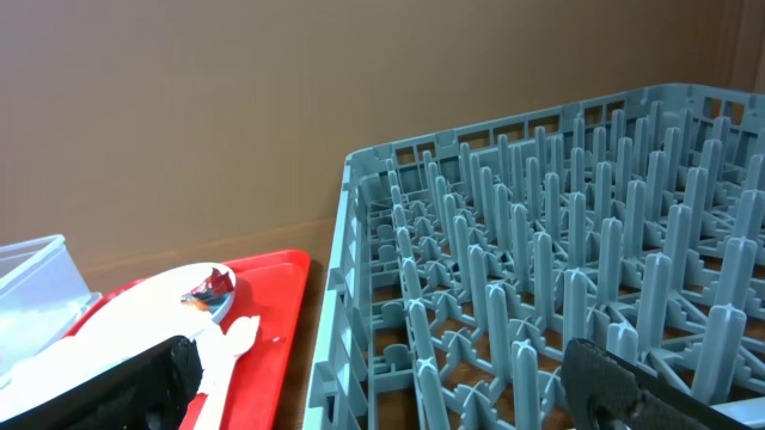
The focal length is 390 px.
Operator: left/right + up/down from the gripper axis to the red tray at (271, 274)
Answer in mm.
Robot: Aligning the claw with the red tray at (271, 274) in the tool frame takes 143 mm to the left and 212 mm down.
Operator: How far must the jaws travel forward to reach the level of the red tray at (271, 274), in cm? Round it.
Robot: Counting only the direction the gripper points, the red tray at (271, 274) is ahead of the jaw tips by 36 cm.
